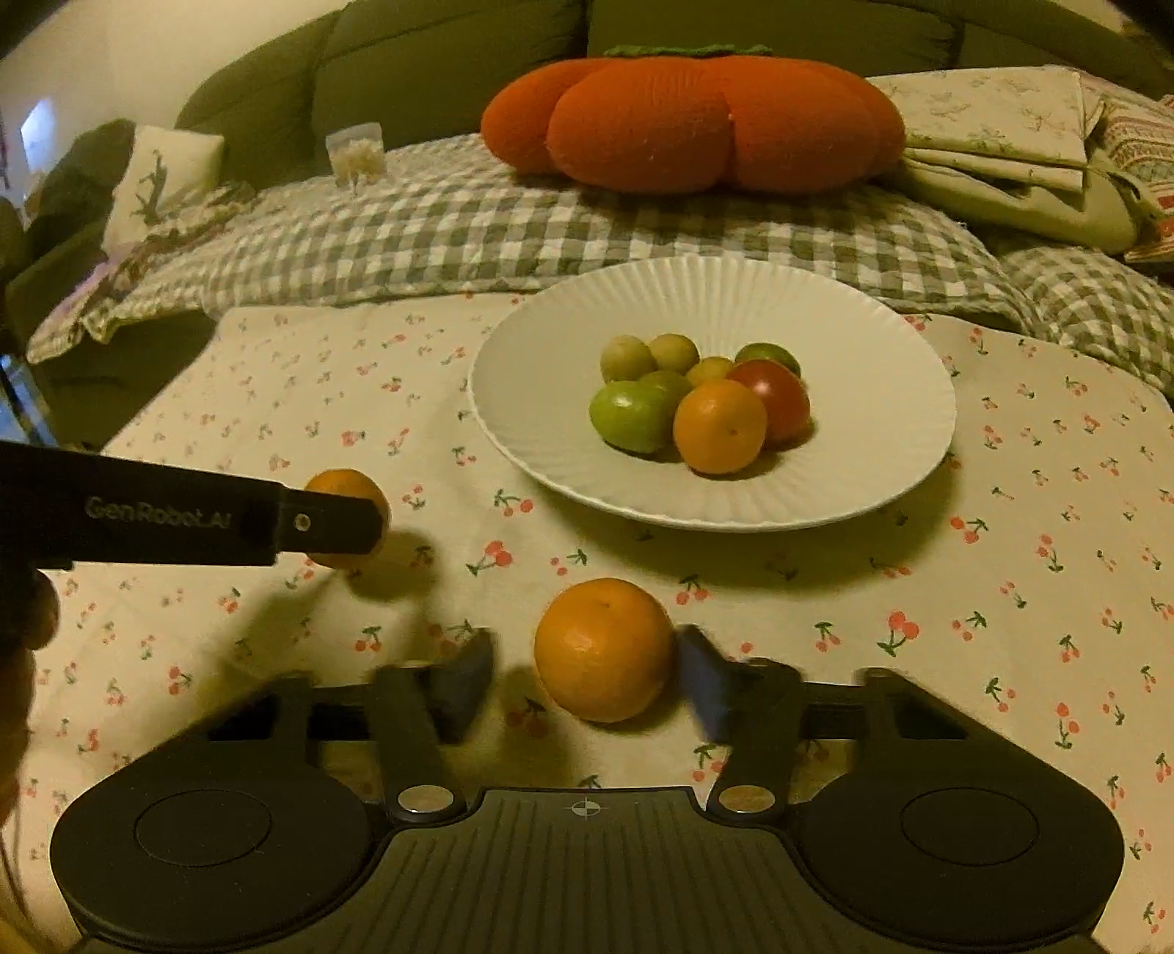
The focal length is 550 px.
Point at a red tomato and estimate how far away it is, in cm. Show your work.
Pixel: (784, 395)
Opposite edges: (752, 359), (800, 437)
Span in the image = √((800 - 752)² + (437 - 359)²) = 92 px
Physical span ≈ 3.8 cm
Distance = focal length · physical span / span in the image = 550 · 3.8 / 92 = 22.7 cm
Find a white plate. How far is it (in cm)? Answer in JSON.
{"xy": [878, 385], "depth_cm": 22.3}
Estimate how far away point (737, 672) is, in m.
0.097
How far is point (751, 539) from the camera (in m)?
0.197
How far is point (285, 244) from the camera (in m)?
0.421
